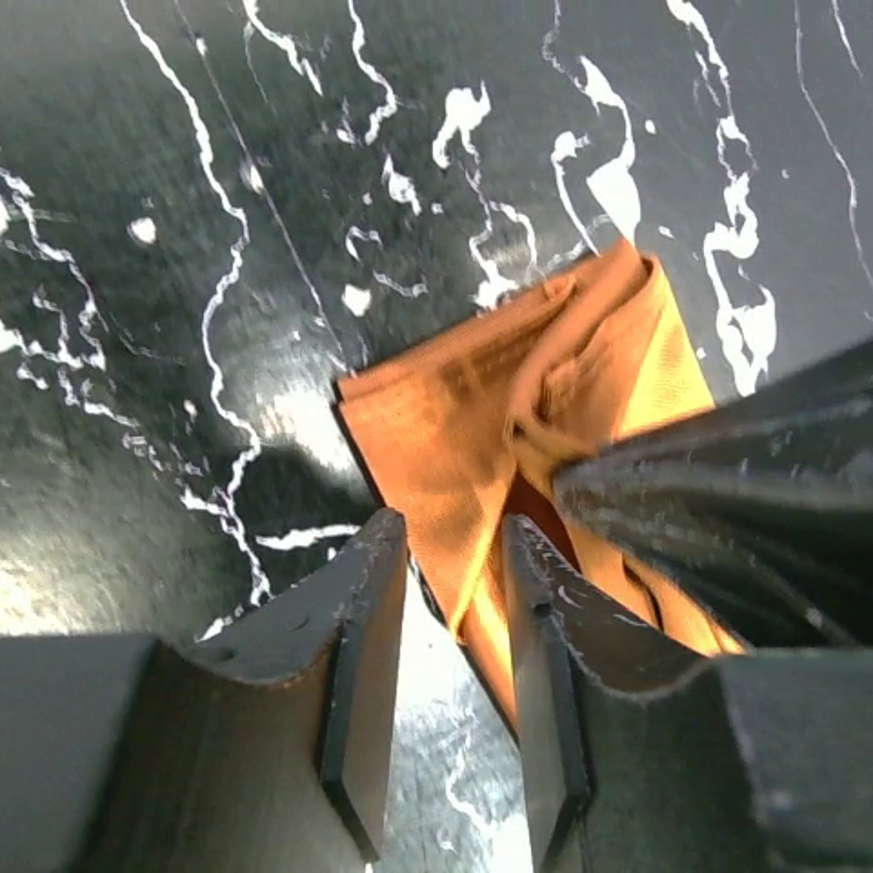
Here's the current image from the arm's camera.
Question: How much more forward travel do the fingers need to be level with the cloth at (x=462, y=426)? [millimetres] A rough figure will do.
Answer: 31 mm

